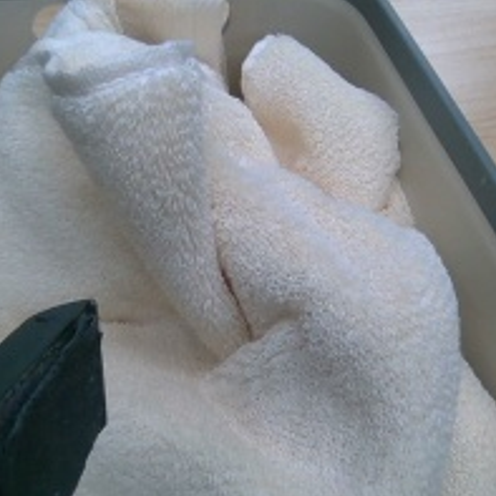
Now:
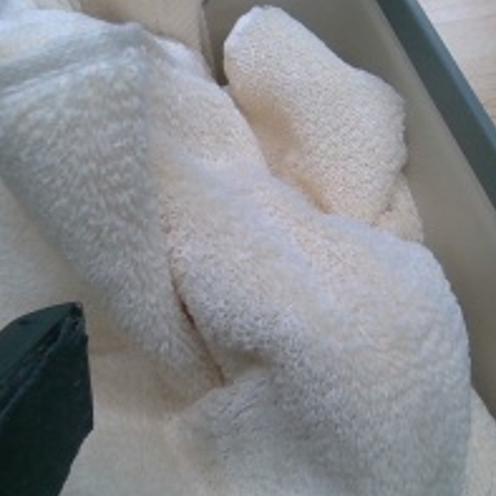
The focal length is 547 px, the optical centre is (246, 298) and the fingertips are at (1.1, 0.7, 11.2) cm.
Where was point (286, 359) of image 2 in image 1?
[313, 307]
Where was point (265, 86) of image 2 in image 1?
[279, 101]
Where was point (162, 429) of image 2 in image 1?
[198, 383]
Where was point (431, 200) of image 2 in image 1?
[422, 201]
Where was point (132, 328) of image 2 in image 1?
[183, 286]
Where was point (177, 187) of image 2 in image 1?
[220, 173]
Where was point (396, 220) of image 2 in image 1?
[392, 216]
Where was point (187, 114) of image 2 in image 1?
[216, 121]
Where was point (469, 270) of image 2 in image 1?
[458, 263]
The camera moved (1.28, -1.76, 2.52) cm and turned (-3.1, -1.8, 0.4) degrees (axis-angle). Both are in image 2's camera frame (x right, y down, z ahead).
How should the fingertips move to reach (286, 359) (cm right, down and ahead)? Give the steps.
Same point in image 1: (313, 307)
Lens distortion: small
Without the rotation = (313, 307) rotated by (3.1, 1.8, -0.4) degrees = (331, 277)
Parallax in y = 277 - 359 = -82 px
Pixels from centre = 277 - 298 = -21 px
Depth = (focal length * move down - pixels from centre * move ahead) / parallax = (547 * (-1.76) - (-21) * 2.52) / (-82) = (-962.72 - (-52.92)) / (-82) = -909.8 / (-82) = 11.1 cm
Right of the camera = (x - centre x) * depth / focal length = (286 - 246) * 11.1 / 547 = 0.8 cm
Down from the camera = (y - centre y) * depth / focal length = (359 - 298) * 11.1 / 547 = 1.2 cm
Offset = (right, down, depth) - fingertips = (0.8, 1.2, 11.1) - (1.1, 0.7, 11.2) = (-0.3, 0.5, -0.1) cm
Between the fingers? yes
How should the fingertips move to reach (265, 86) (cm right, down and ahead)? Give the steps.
Same point in image 1: (279, 101)
Lens distortion: small
Without the rotation = (279, 101) rotated by (3.1, 1.8, -0.4) degrees = (296, 66)
Parallax in x = 296 - 265 = 31 px
Pixels from centre = 296 - 246 = 50 px
Depth = (focal length * move right - pixels from centre * move ahead) / parallax = (547 * 1.28 - 50 * 2.52) / 31 = (700.16 - 126) / 31 = 574.16 / 31 = 18.5 cm
Right of the camera = (x - centre x) * depth / focal length = (265 - 246) * 18.5 / 547 = 0.6 cm
Down from the camera = (y - centre y) * depth / focal length = (86 - 298) * 18.5 / 547 = -7.2 cm
Offset = (right, down, depth) - fingertips = (0.6, -7.2, 18.5) - (1.1, 0.7, 11.2) = (-0.5, -7.9, 7.3) cm
Between the fingers? no
